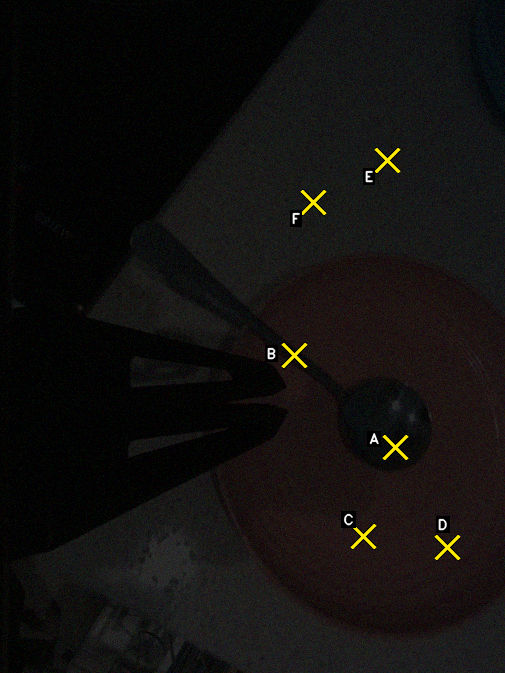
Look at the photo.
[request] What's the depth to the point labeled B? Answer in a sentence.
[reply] Its depth is about 0.245 metres.
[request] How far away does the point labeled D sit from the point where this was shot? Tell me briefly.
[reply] 0.242 metres or so.
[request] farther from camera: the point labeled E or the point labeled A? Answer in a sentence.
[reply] The point labeled E is deeper.
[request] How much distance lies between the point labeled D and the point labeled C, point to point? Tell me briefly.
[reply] Estimated: 0.048 metres.
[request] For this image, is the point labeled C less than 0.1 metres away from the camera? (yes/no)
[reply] no
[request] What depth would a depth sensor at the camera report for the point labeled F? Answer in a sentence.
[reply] That's 0.287 metres.
